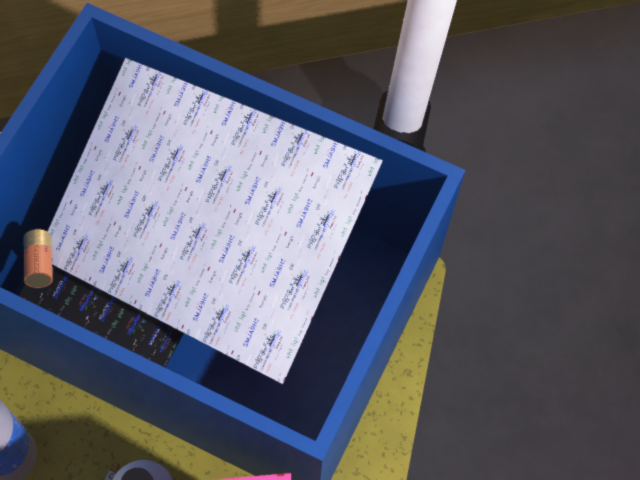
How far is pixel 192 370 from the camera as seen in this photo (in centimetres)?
128.3

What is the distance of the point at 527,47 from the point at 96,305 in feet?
1.955

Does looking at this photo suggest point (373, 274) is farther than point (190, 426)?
Yes

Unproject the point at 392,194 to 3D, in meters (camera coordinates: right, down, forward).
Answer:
(0.072, -0.045, 1.224)

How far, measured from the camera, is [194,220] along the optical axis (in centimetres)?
112.8

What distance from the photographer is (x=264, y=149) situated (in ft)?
3.646

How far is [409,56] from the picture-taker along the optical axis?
1116 mm

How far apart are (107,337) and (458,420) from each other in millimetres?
370

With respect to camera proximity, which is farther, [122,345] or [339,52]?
[339,52]

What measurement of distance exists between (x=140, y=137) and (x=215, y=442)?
0.300 meters

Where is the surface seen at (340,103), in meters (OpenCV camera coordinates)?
(0.023, -0.156, 1.410)

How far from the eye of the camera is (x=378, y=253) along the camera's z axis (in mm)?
1336

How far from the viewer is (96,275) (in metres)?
1.161

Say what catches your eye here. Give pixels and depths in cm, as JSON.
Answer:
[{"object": "battery", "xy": [38, 258], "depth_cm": 115.3}]

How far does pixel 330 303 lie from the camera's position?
1.314 metres

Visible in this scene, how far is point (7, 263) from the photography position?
49.51 inches

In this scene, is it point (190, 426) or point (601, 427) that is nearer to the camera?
point (190, 426)

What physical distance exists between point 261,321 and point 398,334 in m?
0.219
